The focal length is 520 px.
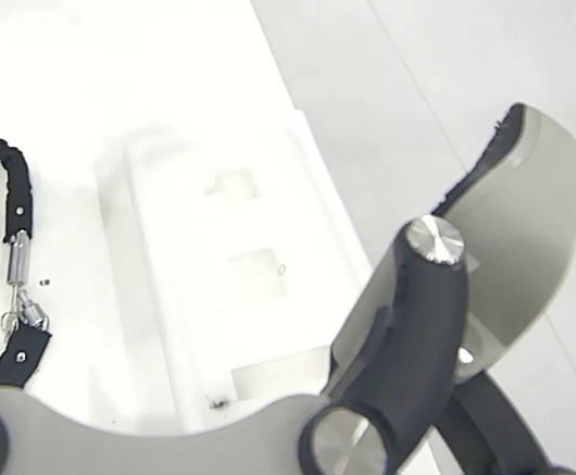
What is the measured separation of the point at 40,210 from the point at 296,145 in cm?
27.7

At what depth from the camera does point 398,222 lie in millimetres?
1310

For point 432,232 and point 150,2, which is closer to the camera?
point 432,232

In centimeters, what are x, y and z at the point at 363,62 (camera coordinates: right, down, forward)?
(21.6, -48.0, 145.0)

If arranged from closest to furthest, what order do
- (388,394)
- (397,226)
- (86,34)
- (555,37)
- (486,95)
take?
(388,394) < (86,34) < (397,226) < (486,95) < (555,37)

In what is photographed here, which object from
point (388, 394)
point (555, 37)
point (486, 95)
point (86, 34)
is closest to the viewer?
point (388, 394)

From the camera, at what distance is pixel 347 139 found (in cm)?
134.9

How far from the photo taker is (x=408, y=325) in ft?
0.268

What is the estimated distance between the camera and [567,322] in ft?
4.407

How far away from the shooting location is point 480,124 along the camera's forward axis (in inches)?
58.20

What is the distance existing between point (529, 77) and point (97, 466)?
176.2cm

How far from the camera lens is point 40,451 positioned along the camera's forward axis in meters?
0.066

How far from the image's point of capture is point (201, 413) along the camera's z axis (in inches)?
18.09

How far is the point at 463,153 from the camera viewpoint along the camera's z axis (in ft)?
4.689

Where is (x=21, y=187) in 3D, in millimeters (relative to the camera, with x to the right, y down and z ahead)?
(-267, -42, 492)

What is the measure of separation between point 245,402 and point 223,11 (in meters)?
0.456

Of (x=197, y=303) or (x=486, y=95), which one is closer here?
(x=197, y=303)

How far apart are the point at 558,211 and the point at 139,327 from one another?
458mm

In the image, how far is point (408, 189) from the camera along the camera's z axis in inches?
52.90

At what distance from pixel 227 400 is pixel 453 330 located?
0.423 meters

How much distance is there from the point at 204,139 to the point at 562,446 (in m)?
1.053

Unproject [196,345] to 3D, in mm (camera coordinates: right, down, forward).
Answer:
(-82, 93, 484)
